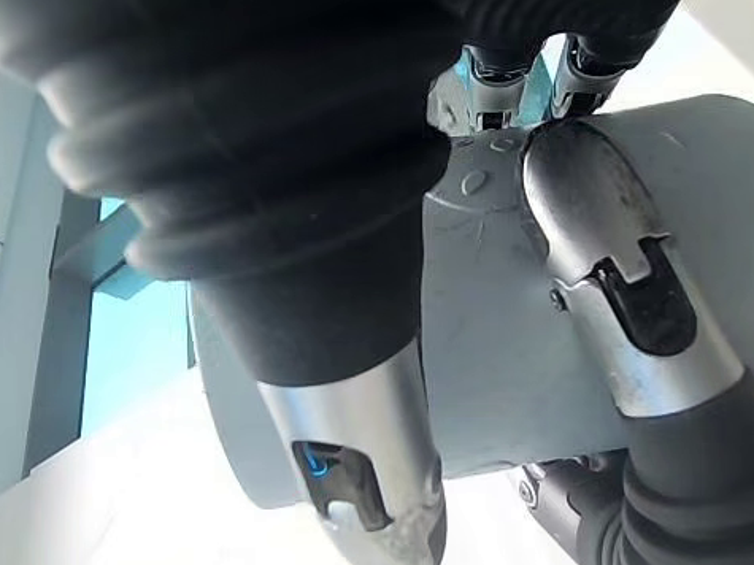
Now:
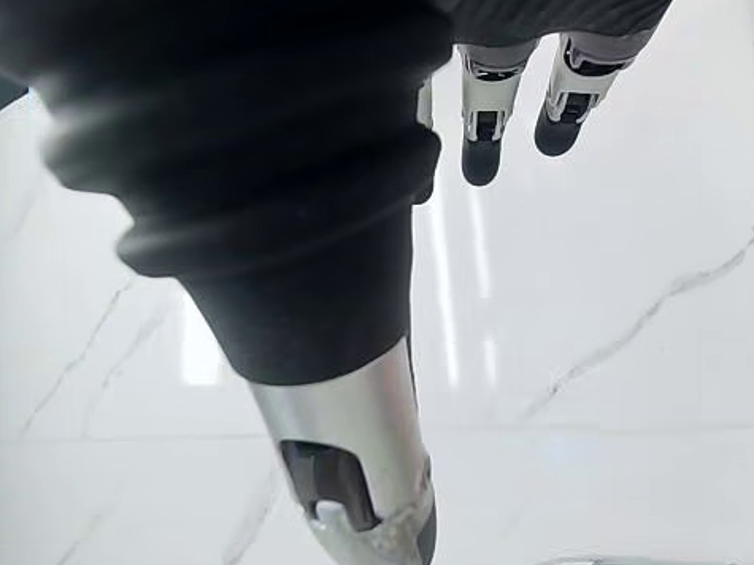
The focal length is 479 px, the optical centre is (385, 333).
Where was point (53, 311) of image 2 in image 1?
out of view
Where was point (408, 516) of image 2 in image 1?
on the gripper
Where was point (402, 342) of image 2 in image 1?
on the gripper
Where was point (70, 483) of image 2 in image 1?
out of view
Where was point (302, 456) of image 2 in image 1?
on the gripper
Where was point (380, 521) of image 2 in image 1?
on the gripper
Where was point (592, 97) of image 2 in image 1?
on the gripper
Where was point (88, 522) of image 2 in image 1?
out of view
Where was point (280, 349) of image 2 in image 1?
on the gripper
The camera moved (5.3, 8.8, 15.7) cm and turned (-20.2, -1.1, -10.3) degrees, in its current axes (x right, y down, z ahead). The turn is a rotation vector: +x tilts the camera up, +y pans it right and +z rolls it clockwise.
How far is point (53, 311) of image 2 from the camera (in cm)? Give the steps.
Same point in image 1: out of view, so can't triangulate
Depth by eye ~ 76.9 cm
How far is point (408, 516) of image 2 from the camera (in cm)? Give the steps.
Same point in image 1: it moves with the camera, so can't triangulate
Depth by eye ~ 8.4 cm
